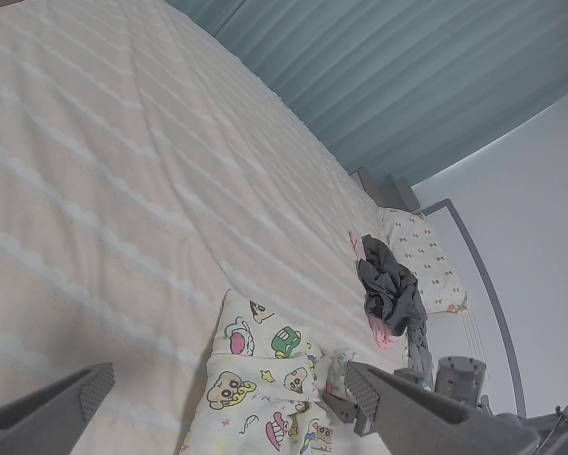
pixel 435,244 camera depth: 1.426 m
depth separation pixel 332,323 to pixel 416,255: 0.797 m
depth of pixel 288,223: 0.580 m
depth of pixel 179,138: 0.415 m
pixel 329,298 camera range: 0.581 m
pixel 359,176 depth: 1.845 m
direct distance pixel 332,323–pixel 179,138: 0.499 m
